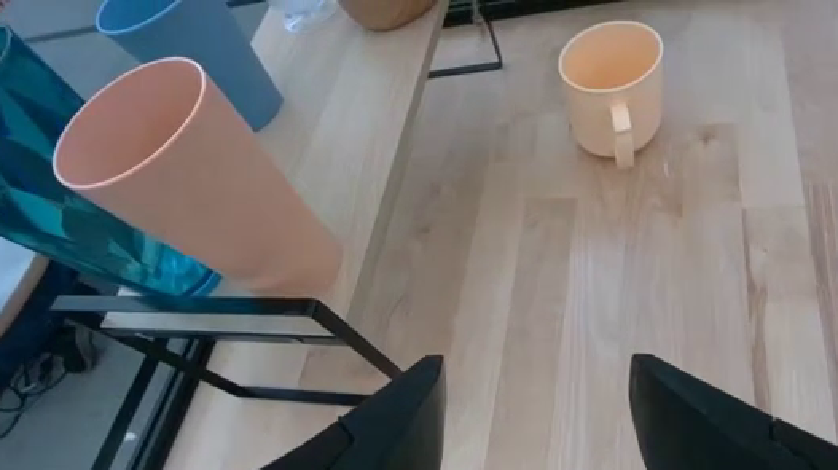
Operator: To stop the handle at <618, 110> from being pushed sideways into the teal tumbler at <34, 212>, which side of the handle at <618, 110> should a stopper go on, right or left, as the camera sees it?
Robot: Left.
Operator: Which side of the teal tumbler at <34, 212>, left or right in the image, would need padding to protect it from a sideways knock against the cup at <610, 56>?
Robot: Right.
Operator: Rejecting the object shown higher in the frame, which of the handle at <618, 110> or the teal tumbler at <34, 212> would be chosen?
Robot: The teal tumbler.
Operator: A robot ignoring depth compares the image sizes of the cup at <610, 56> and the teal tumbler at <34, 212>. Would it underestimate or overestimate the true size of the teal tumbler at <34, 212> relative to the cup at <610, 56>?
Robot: Overestimate.
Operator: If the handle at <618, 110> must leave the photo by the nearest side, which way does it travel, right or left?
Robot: Right.
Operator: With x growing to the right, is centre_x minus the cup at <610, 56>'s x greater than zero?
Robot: No.
